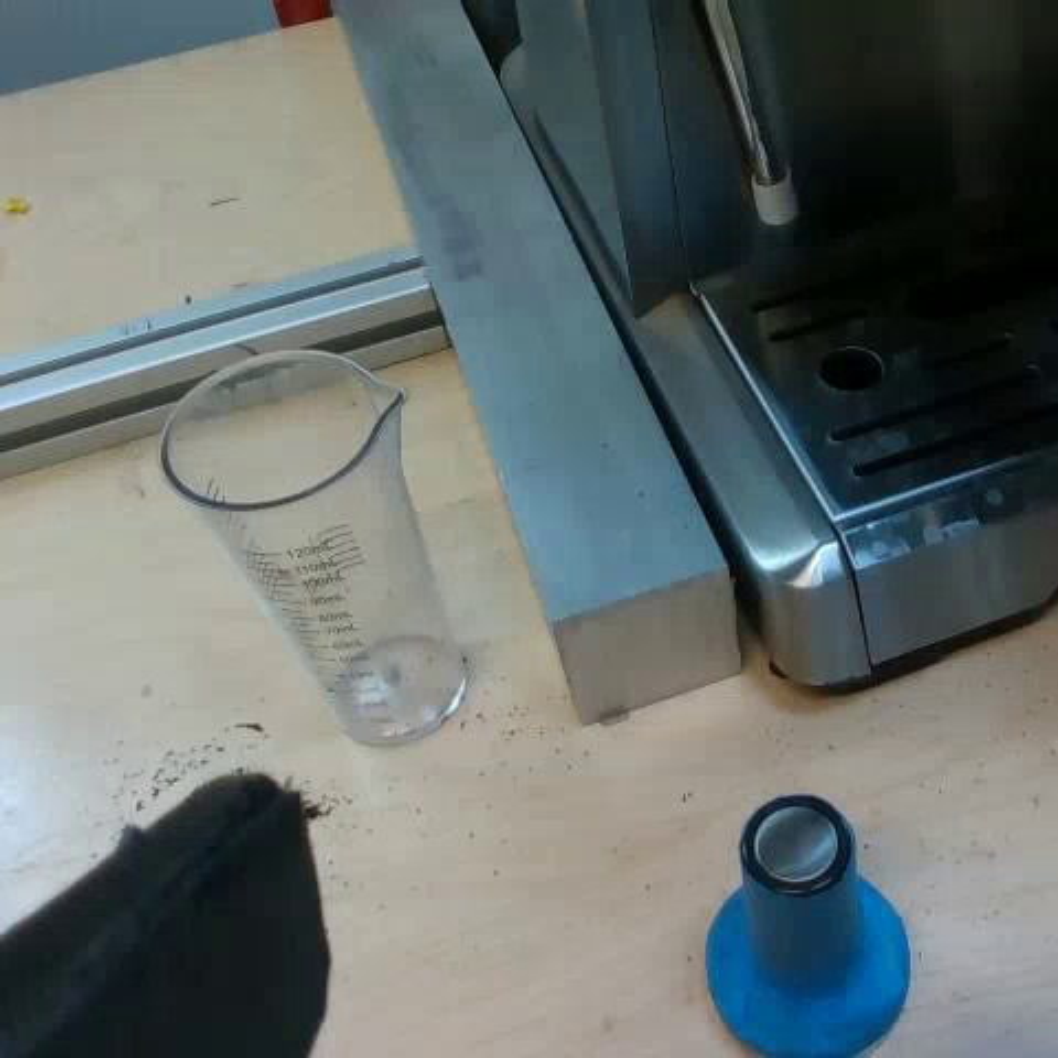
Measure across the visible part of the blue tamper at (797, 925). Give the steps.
Real size: about 4.8 cm
Edge pixels: (710, 925), (904, 925)
Apparent size = 904 - 710 = 194 px
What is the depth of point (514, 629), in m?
0.416
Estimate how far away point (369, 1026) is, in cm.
33.7
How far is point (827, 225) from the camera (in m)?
0.435
